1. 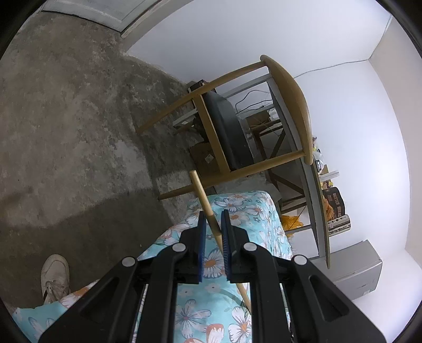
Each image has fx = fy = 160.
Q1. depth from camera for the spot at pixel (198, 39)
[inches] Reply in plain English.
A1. Depth: 34.2 inches.

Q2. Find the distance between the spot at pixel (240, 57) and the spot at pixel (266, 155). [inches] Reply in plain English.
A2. Roughly 41.0 inches.

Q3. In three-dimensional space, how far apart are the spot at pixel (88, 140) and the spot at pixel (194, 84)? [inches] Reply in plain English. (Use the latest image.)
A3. About 48.9 inches, straight-line.

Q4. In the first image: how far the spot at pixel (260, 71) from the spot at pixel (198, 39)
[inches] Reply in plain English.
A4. Estimated: 33.4 inches.

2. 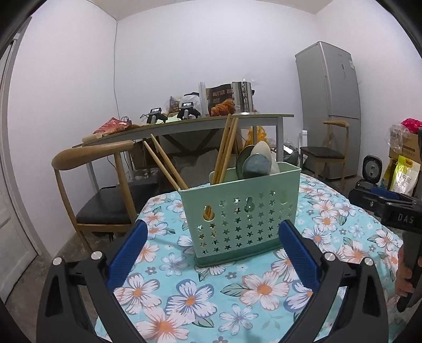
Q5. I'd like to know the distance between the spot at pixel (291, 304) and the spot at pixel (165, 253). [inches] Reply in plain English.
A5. It's about 8.8 inches.

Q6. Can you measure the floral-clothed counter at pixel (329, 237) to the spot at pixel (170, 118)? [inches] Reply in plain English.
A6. They're about 49.5 inches apart.

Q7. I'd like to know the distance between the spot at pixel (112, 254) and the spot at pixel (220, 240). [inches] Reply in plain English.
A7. They're about 7.4 inches apart.

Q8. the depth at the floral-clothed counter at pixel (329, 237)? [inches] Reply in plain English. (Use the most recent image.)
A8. Approximately 9.2 inches.

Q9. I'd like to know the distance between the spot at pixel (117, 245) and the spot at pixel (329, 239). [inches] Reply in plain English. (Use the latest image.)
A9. About 12.8 inches apart.

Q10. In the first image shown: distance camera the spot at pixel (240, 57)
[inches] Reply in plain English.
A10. Estimated at 47.1 inches.

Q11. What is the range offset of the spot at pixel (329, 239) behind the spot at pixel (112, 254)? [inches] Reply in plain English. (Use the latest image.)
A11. It's 6.6 inches farther away.

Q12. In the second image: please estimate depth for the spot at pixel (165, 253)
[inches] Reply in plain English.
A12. About 10.4 inches.

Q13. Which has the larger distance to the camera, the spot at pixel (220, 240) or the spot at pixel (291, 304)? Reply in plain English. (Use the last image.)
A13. The spot at pixel (220, 240).

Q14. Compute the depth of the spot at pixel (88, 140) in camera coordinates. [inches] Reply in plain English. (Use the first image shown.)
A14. Maybe 19.1 inches.

